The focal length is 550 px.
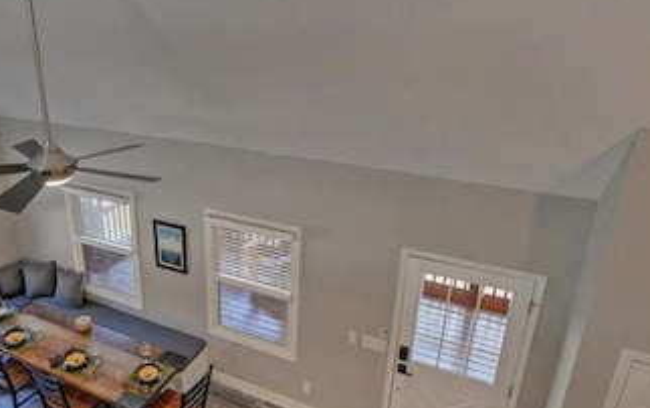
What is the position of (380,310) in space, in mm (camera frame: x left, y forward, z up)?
(-453, 5057, -963)

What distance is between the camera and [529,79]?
3.14 metres

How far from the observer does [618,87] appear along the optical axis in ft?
10.0

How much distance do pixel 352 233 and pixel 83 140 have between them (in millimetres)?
3050

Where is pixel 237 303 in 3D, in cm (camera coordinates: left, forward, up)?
(96, 569, -107)

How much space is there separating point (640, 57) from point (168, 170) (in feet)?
12.8

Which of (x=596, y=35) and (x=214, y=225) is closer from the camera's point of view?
(x=596, y=35)

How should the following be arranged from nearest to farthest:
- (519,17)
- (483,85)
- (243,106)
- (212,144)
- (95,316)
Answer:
(519,17), (483,85), (243,106), (212,144), (95,316)

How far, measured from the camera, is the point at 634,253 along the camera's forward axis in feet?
11.7

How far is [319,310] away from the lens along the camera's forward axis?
5281mm

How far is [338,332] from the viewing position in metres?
5.28

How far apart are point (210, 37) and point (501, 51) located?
158 centimetres

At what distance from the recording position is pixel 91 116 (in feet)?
16.7

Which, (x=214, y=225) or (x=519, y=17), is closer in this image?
(x=519, y=17)

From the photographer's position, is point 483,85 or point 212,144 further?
point 212,144

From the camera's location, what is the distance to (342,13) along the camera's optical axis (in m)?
2.82

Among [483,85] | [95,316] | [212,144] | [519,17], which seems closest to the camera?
[519,17]

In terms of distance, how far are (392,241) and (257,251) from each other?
1.35m

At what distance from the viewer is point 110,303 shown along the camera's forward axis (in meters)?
6.24

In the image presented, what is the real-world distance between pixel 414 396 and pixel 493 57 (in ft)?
11.0

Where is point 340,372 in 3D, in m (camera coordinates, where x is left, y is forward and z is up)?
(-0.11, 5.41, -1.66)

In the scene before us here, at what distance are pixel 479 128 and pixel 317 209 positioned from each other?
5.53ft

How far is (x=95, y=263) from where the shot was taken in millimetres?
6232
